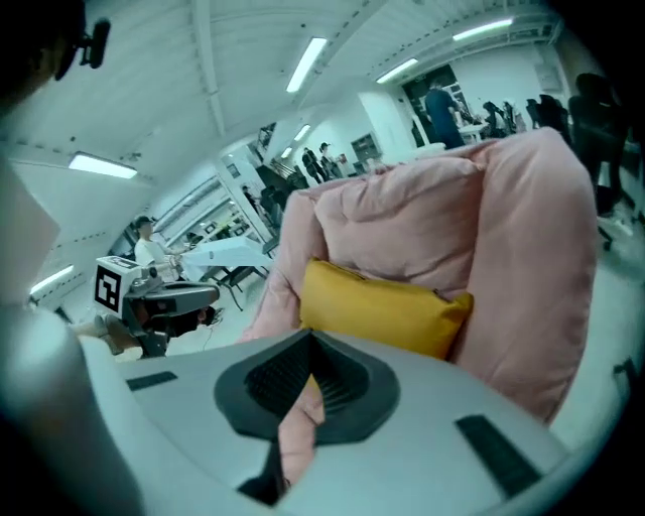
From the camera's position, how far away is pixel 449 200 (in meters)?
0.156

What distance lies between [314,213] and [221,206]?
123.59 inches

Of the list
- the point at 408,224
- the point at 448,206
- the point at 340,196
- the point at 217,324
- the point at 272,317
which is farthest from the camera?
the point at 217,324

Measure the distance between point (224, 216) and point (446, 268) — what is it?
3.520 m

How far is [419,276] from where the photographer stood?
22.6 cm

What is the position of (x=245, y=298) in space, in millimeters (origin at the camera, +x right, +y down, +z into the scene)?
(-956, 567, 1937)

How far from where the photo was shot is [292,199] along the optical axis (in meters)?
0.461

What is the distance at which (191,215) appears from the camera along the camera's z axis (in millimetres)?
2544

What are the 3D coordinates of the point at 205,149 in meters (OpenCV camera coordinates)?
(-2.252, -2.205, 2.309)

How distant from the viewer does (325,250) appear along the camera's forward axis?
1.427ft

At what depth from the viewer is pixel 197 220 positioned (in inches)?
99.60

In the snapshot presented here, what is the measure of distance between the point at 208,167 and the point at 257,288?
9.129ft

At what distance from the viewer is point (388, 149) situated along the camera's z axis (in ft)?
9.962

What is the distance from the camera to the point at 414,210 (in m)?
0.197

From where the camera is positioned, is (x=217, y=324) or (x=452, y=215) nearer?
(x=452, y=215)

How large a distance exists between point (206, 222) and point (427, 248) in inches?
138.84

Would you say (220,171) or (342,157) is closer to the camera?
(220,171)

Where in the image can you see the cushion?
(389, 306)
